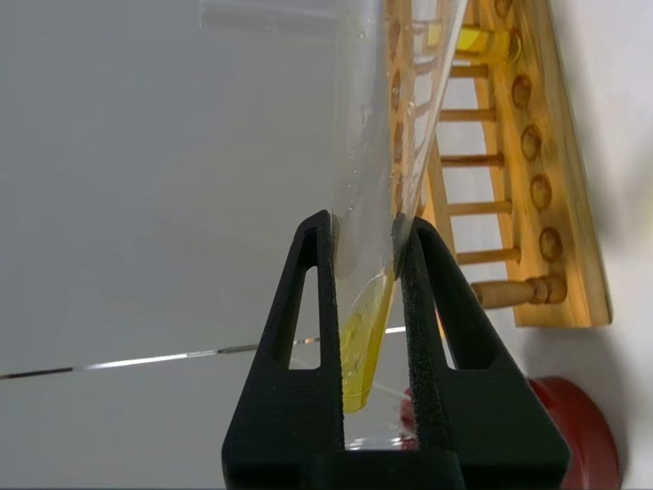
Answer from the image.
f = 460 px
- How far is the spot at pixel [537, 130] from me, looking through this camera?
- 25.4cm.
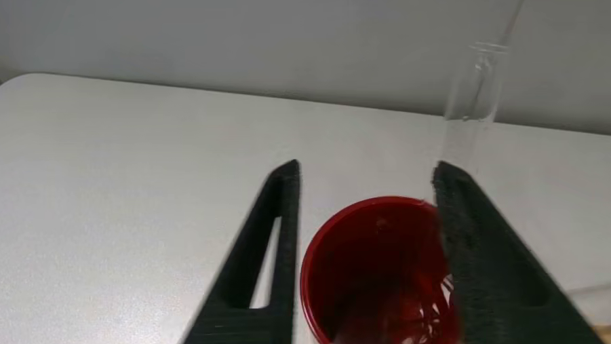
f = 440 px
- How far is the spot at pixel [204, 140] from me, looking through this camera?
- 34.7cm.
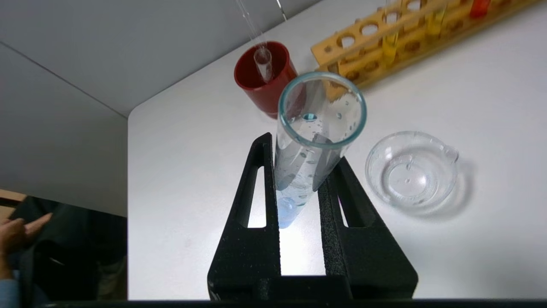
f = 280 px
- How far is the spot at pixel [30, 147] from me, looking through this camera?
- 63.2cm.
